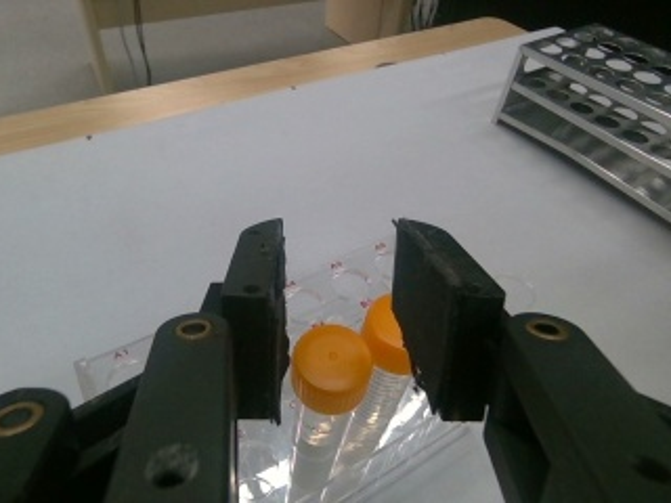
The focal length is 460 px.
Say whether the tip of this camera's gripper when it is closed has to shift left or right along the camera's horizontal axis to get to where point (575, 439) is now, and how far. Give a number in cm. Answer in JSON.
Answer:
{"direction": "right", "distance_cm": 2.8}

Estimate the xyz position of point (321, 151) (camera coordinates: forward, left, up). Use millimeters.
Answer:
(384, 12, 84)

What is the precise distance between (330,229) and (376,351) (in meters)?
0.210

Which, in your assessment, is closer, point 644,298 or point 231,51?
point 644,298

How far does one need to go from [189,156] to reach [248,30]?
2.005m

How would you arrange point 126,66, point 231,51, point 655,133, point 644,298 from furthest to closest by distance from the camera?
1. point 231,51
2. point 126,66
3. point 655,133
4. point 644,298

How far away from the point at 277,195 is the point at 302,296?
16.3 centimetres

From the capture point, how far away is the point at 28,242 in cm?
28.3

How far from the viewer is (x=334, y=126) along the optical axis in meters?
0.412

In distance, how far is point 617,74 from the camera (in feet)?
1.195

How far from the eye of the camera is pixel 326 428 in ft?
0.412

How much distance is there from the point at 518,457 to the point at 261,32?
91.30 inches

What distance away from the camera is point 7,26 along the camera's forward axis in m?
2.037

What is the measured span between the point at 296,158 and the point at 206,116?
102 millimetres

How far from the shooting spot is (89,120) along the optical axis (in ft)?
1.362

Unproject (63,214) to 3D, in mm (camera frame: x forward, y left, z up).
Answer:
(303, 191, 26)

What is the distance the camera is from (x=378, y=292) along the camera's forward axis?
19.9 centimetres

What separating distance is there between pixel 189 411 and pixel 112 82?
172.8 centimetres

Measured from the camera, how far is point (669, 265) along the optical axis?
33.1cm

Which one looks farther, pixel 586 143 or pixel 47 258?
pixel 586 143

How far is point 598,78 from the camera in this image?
358mm

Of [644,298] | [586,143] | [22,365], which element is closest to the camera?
[22,365]

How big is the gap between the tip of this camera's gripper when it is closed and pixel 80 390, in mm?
176

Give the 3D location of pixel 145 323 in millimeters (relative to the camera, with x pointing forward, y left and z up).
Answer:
(253, 109, -42)

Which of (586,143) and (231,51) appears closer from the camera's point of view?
(586,143)

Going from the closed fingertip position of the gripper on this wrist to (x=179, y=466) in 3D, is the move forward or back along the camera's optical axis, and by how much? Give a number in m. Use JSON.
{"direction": "back", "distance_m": 0.065}

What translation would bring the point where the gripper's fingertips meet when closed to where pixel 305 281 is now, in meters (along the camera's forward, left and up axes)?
(0.086, 0.013, -0.011)
